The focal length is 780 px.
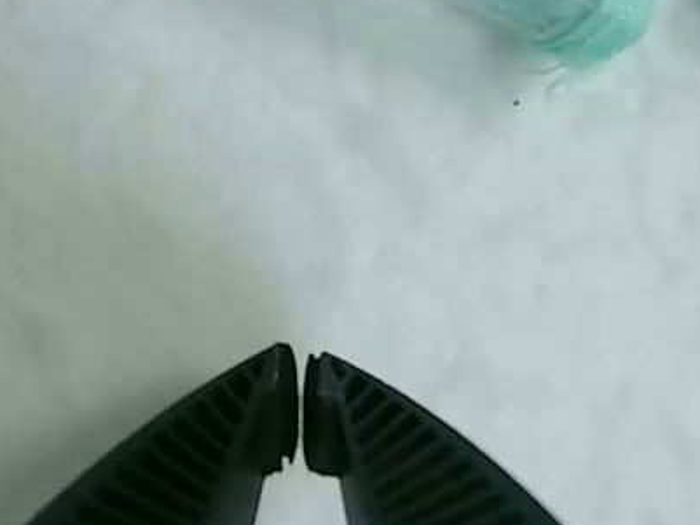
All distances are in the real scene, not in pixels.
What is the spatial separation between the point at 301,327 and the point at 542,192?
61 mm

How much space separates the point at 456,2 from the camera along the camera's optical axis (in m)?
0.171

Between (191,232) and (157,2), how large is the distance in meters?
0.047

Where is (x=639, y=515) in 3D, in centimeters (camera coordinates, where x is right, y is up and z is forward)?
(6.3, -5.5, 17.1)

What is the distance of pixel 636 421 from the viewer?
173 mm

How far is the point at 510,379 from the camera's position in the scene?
168 millimetres

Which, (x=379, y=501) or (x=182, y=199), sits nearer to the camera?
(x=379, y=501)

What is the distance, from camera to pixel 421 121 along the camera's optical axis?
169mm

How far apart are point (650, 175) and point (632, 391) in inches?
1.91

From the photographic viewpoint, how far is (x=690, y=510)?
6.84 inches

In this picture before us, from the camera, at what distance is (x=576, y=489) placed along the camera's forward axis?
0.169 metres

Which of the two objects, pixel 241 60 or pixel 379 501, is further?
pixel 241 60

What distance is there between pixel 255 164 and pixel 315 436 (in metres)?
0.062

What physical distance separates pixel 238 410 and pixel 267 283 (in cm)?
4.6

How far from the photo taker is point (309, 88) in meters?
0.164

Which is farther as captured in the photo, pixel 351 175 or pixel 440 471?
pixel 351 175

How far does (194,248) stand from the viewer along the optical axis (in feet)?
0.516

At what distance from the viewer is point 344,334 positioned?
16.2 centimetres

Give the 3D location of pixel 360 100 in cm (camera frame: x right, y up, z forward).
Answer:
(0.2, 3.4, 16.6)

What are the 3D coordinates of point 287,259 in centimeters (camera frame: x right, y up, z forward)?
(-1.3, 0.1, 16.1)

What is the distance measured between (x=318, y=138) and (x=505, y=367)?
0.063 m
